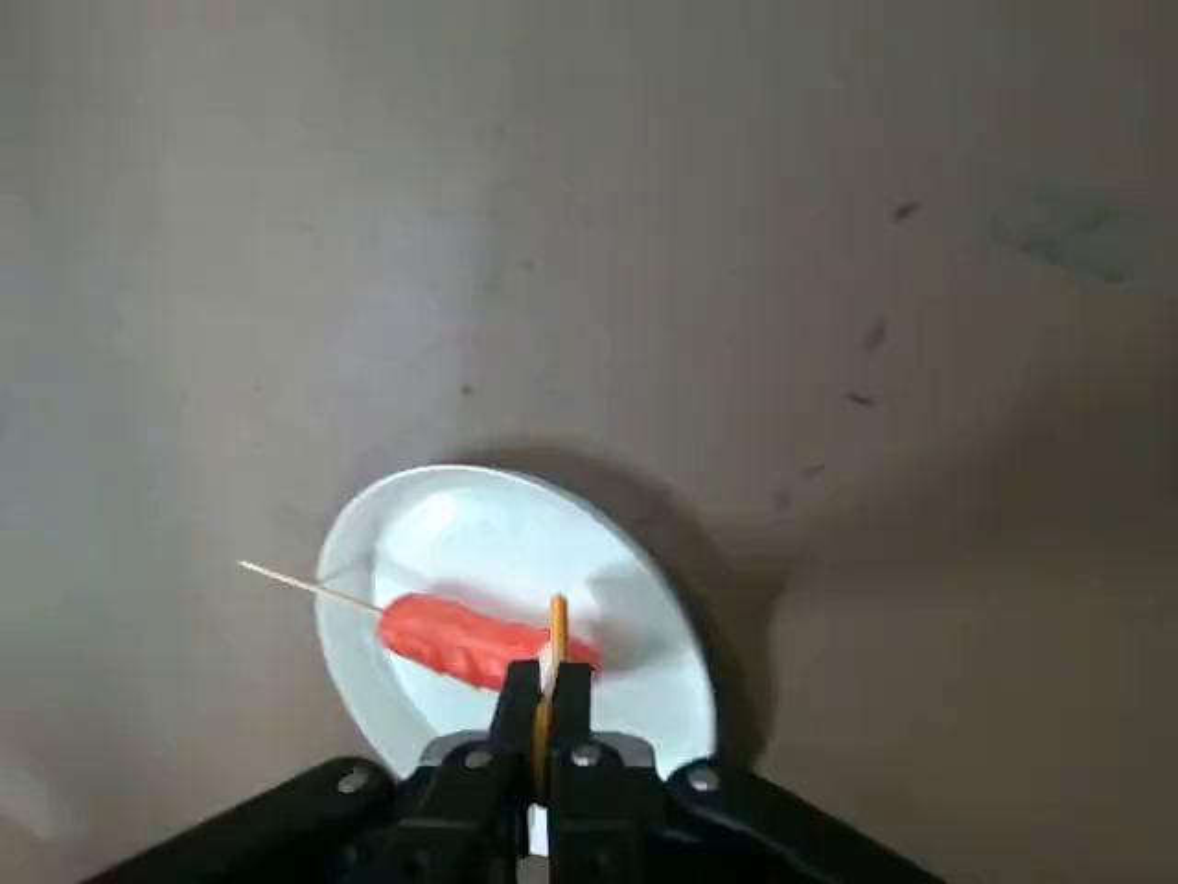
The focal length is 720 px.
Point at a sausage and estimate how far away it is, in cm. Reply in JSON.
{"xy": [470, 639], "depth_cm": 28.2}
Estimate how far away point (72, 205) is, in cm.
33.9
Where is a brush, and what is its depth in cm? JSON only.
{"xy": [556, 636], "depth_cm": 17.9}
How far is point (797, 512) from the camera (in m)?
0.237
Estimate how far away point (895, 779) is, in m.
0.252
